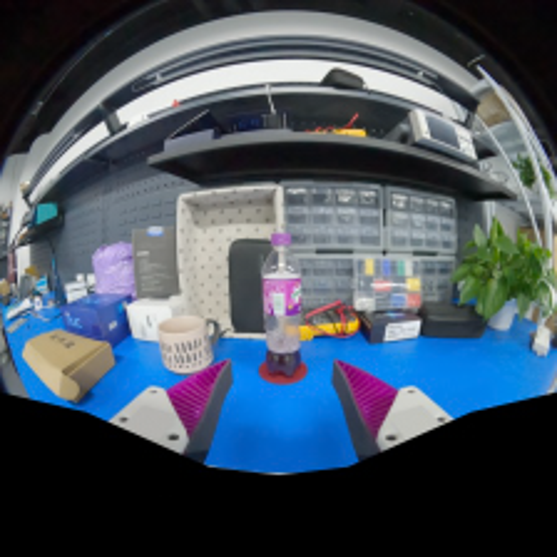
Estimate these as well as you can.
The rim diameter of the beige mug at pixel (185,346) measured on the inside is 3.4 inches.
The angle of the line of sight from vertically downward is 79°.
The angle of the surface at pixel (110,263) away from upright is 4°.
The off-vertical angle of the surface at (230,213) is 1°.
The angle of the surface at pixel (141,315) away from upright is 4°.
